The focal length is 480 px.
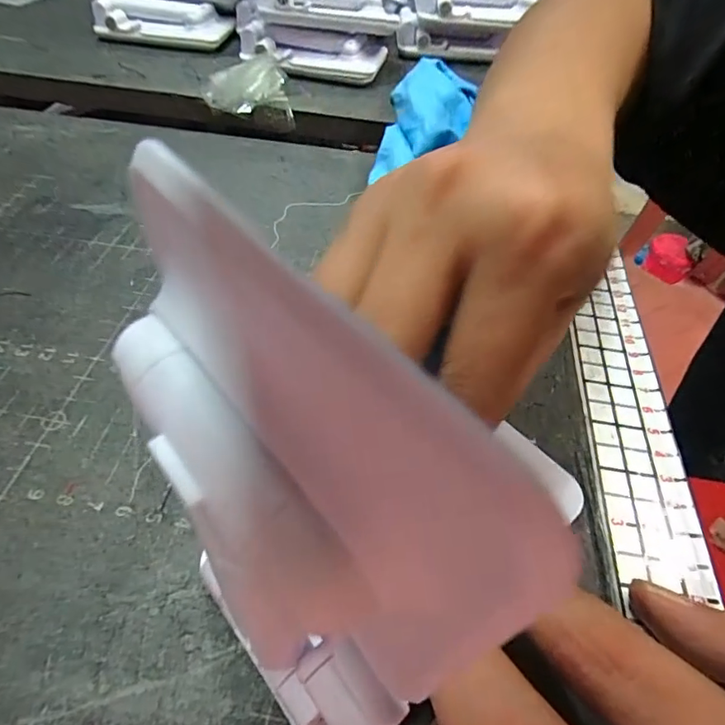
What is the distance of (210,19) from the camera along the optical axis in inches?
15.91

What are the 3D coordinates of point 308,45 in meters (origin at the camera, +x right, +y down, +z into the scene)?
(-0.042, -0.245, 0.373)

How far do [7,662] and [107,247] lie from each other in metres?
0.177

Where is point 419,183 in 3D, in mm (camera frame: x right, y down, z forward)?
(13, -43, 115)

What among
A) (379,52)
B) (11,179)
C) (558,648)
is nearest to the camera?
(558,648)

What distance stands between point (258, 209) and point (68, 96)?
21.7 cm

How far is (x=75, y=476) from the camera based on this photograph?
0.506 ft

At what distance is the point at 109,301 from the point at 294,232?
0.313 feet

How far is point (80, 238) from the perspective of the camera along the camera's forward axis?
9.21 inches

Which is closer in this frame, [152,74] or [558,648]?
[558,648]

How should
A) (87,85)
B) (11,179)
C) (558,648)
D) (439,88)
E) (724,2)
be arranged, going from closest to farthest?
1. (558,648)
2. (724,2)
3. (11,179)
4. (439,88)
5. (87,85)

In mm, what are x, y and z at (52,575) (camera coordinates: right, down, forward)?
(-90, 62, 135)

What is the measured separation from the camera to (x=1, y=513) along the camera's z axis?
14.5 cm

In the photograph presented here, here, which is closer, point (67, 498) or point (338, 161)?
point (67, 498)

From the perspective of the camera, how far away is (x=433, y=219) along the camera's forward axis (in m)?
0.112

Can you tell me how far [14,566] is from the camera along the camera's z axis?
0.444ft

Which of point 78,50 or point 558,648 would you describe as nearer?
point 558,648

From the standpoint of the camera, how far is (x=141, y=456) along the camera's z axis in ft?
0.526

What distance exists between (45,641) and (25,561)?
2.5cm

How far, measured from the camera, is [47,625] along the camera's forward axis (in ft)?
0.415

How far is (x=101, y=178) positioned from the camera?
0.266 metres

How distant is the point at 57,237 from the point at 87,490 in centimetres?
14.7

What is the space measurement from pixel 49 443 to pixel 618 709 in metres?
0.175
